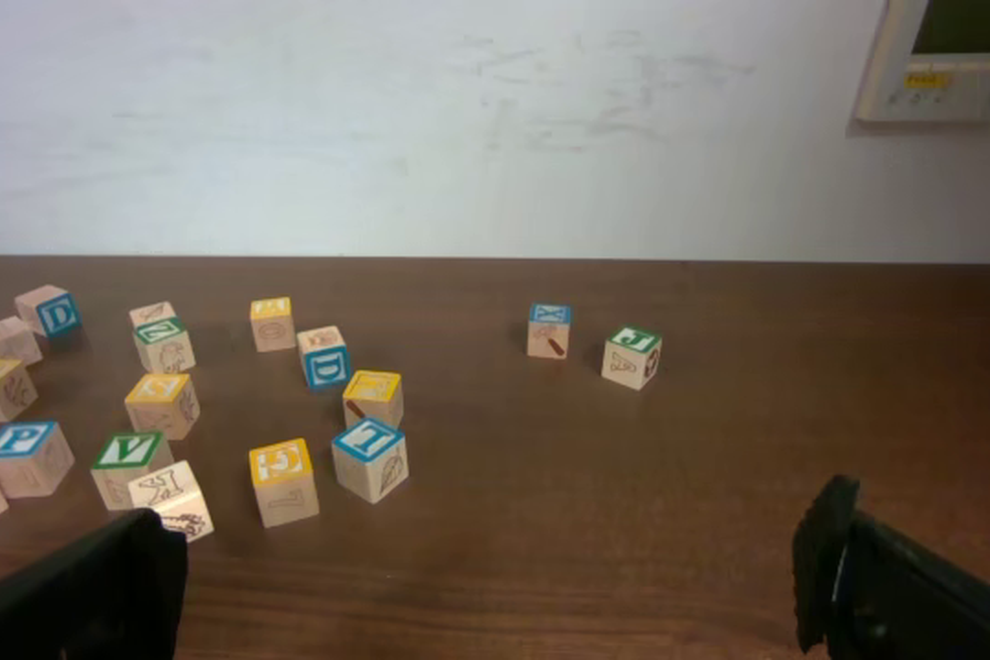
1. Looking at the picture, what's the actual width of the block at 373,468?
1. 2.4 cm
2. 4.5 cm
2
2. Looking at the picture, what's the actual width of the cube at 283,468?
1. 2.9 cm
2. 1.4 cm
1
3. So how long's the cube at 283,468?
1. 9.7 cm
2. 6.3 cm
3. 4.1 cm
3
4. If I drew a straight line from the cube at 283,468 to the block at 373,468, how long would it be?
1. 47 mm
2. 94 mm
1
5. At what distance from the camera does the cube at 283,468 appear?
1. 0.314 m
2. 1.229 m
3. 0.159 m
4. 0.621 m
1
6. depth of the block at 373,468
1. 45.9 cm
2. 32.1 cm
2
